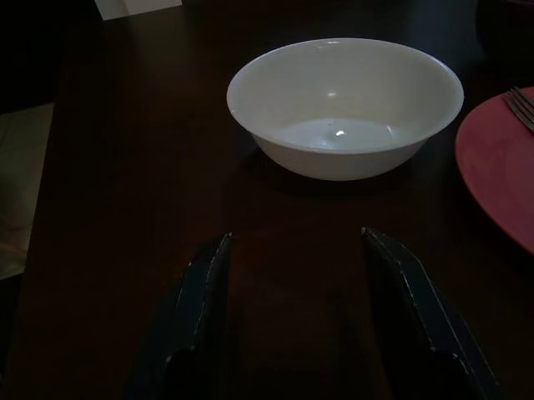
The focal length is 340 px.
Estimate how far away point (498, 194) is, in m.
0.20
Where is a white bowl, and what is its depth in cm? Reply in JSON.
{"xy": [346, 103], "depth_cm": 27.9}
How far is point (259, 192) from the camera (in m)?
0.24
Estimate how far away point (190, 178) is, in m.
0.26
